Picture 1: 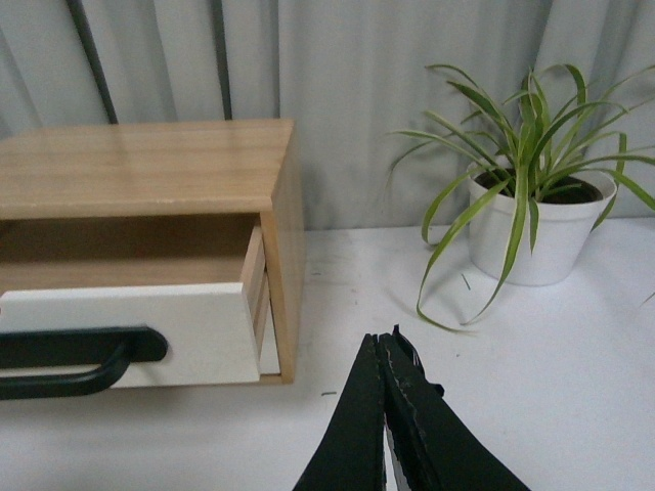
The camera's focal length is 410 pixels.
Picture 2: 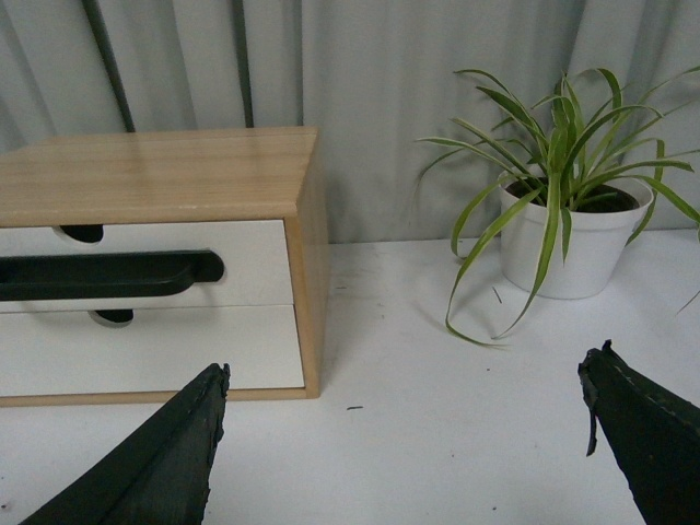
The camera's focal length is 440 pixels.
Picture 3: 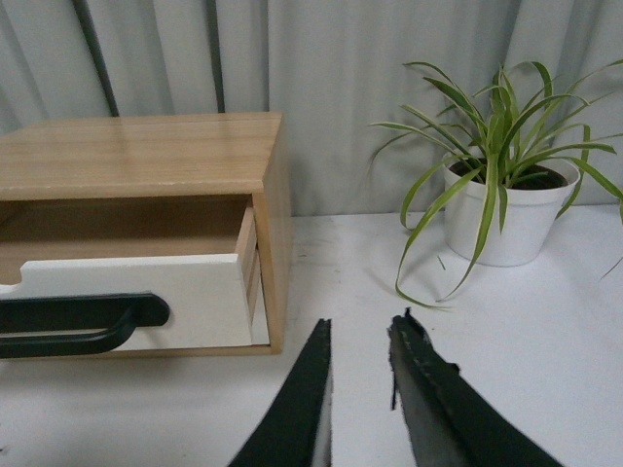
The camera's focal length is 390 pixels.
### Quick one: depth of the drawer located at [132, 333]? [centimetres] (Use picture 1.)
24.0

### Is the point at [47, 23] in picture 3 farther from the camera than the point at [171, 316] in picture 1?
Yes.

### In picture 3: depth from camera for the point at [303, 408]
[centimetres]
6.9

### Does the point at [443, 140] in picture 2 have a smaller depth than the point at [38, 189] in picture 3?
No.

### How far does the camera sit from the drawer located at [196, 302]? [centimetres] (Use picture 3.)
26.4

